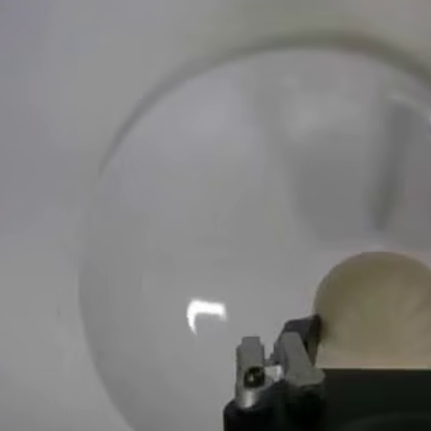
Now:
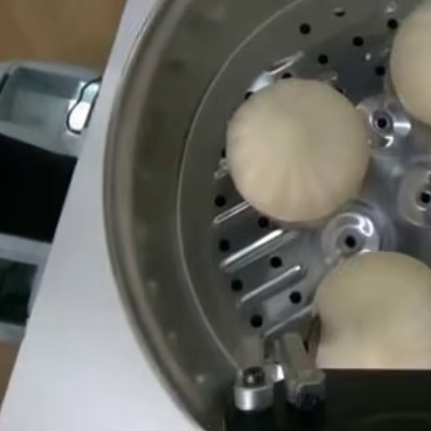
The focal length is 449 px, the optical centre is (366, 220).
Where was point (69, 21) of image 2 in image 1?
out of view
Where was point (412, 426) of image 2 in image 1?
on the gripper
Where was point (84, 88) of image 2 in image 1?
out of view
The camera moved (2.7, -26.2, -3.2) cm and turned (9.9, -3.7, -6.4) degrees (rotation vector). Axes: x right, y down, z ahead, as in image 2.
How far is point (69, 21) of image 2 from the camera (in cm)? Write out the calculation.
Match in image 1: out of view, so can't triangulate
Depth: about 109.0 cm
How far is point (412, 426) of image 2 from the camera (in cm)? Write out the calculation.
Match in image 1: it moves with the camera, so can't triangulate
Depth: about 13.6 cm
